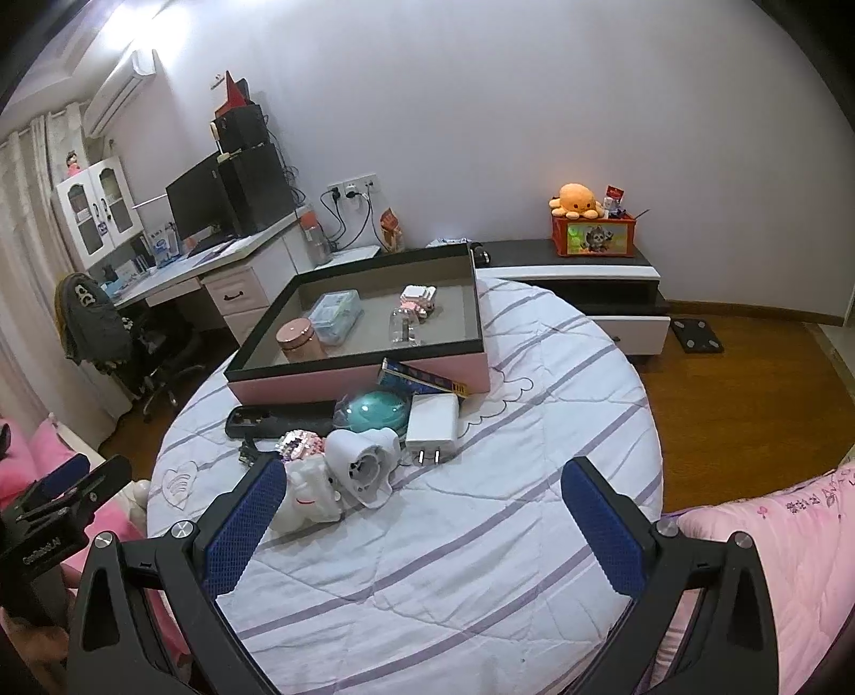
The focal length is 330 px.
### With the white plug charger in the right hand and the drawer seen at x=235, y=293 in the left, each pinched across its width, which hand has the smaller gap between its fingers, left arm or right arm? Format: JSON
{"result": "right arm"}

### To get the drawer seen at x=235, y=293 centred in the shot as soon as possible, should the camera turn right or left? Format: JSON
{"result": "left"}

